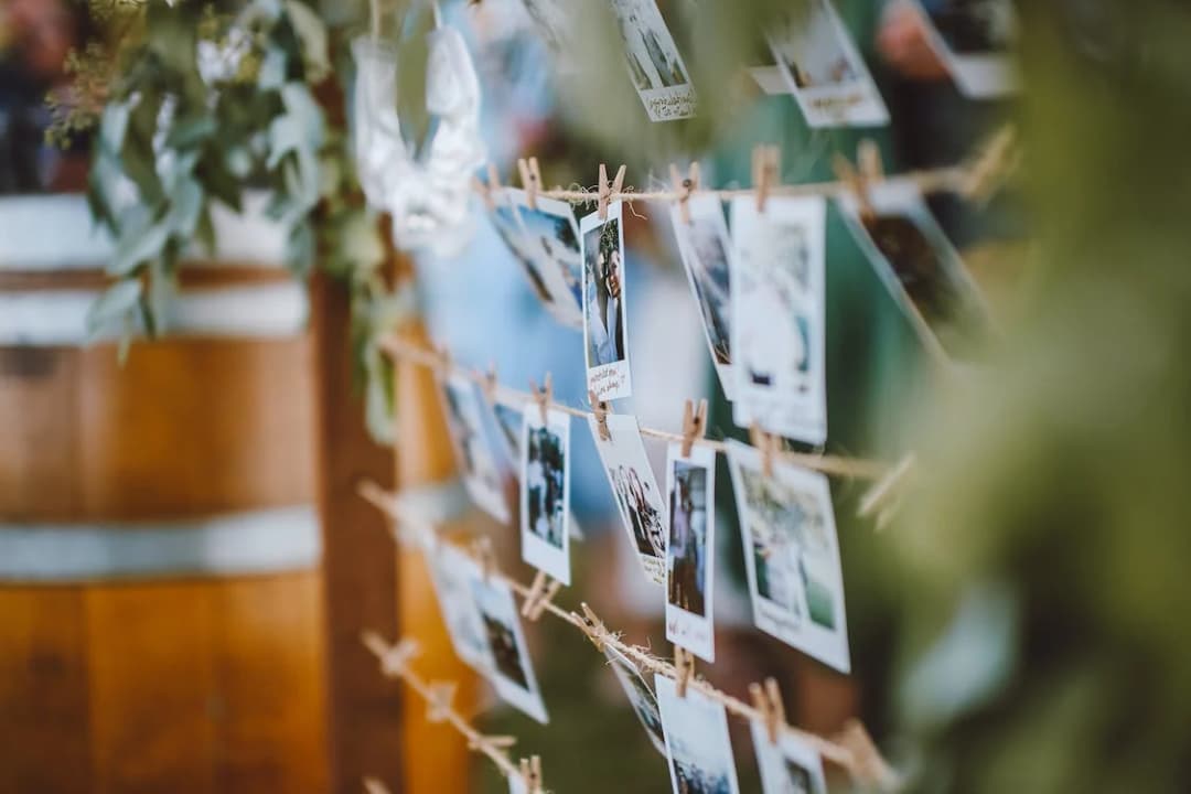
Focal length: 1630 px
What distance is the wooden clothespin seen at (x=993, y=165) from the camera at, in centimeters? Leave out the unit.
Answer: 51.3
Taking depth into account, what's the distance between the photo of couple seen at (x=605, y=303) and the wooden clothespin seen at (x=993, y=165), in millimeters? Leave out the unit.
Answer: 236
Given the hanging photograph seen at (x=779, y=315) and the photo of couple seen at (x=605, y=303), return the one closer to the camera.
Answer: hanging photograph
